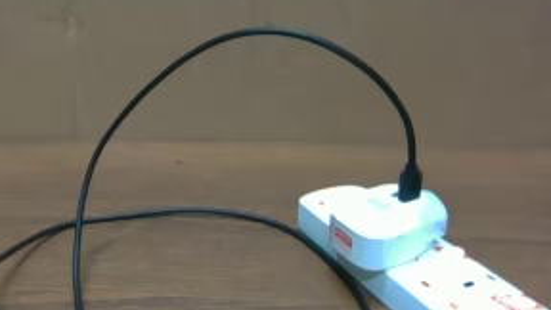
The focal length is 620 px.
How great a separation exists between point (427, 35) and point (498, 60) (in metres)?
0.07

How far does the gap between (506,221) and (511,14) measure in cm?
19.6

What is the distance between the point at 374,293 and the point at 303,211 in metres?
0.09

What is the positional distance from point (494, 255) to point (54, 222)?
329 millimetres

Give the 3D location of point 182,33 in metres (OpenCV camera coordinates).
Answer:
(-0.090, -0.117, 0.595)

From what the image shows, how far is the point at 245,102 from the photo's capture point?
0.62m

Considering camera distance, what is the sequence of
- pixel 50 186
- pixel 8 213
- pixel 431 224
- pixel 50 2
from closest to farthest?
pixel 431 224 → pixel 8 213 → pixel 50 186 → pixel 50 2

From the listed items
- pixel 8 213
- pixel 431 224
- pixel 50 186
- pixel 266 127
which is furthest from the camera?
pixel 266 127

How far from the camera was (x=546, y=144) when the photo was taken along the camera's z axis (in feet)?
2.15

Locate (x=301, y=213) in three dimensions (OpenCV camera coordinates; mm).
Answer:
(17, 44, 481)

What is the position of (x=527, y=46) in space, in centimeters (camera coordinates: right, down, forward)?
(22.1, -9.7, 61.6)

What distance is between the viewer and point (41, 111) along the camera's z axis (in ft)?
2.03

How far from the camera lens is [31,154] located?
59.6 cm

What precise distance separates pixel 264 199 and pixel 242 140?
0.12 metres

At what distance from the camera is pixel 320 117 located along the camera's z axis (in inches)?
24.99

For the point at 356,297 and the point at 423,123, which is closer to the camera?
the point at 356,297

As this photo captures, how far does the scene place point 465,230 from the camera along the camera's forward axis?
1.656 feet

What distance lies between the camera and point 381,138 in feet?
2.12

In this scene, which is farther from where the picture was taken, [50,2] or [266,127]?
[266,127]

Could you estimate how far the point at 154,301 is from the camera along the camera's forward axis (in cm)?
40.2

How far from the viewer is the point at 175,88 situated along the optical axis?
0.62m

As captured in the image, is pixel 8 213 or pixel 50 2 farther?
pixel 50 2

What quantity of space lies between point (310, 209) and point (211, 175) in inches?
5.28
